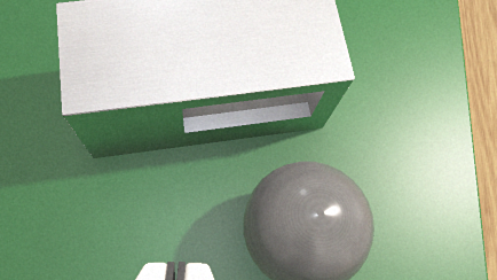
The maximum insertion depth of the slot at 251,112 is 0.9 cm.
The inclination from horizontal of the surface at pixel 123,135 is 90 degrees.
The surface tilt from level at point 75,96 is 0 degrees.
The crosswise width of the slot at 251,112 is 3.6 cm.
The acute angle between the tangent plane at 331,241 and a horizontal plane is 23 degrees.
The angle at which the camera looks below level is 71 degrees.
